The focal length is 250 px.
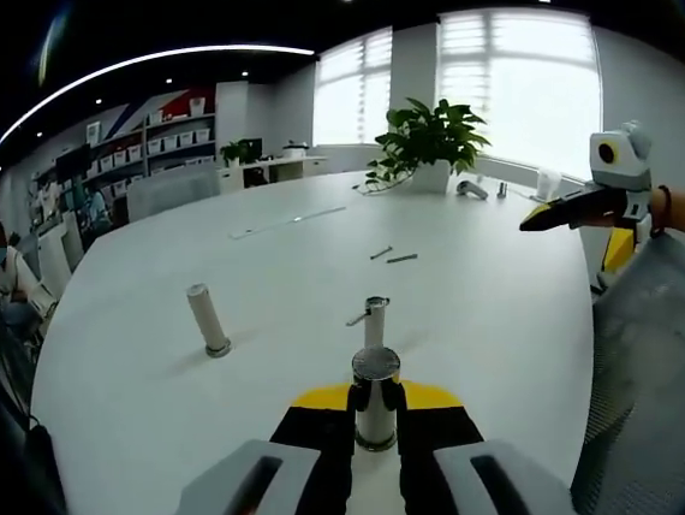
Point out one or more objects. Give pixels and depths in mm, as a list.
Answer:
- upright metal pin (376, 370): 93 mm

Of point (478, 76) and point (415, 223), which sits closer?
point (415, 223)

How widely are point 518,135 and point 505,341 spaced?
7.944 feet

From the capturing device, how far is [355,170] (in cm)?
345.8

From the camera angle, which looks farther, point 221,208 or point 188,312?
point 221,208

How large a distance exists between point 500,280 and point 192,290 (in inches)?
14.15

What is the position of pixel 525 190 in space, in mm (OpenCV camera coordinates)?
(1074, -421, 1190)

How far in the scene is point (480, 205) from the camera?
2.395 ft

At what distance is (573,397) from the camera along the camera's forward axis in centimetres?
12.0

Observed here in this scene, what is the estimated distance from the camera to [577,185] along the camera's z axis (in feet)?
4.679

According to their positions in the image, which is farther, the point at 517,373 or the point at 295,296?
the point at 295,296

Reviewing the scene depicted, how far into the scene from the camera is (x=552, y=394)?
0.132m

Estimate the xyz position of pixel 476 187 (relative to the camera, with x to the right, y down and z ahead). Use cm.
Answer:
(48.9, -27.0, 82.5)

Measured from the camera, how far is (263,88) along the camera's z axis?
445.5cm

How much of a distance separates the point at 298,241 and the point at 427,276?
0.756 feet

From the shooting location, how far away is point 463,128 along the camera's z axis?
0.710 metres

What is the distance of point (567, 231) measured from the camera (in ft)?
1.751

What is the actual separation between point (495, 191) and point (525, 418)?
3.791 feet
